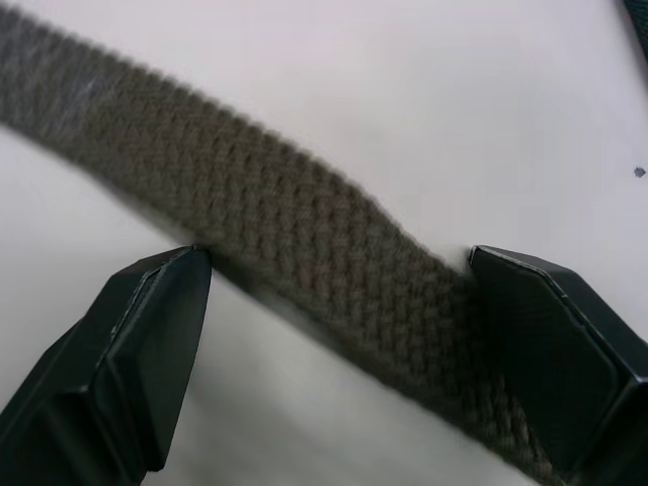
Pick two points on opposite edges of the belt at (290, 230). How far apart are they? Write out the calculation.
True size ≈ 3.2 cm
Opposite edges: (252, 287), (331, 170)
Size in pixels = √((331 - 252)² + (287 - 170)²) = 141 px
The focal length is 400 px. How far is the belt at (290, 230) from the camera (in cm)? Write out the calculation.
Depth = focal length · true size / size in pixels = 400 · 3.2 / 141 = 9.1 cm
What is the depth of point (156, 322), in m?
0.06
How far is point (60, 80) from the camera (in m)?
0.10
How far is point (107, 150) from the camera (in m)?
0.09
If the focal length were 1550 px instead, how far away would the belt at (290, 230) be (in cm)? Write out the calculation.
Depth = focal length · true size / size in pixels = 1550 · 3.2 / 141 = 35.2 cm
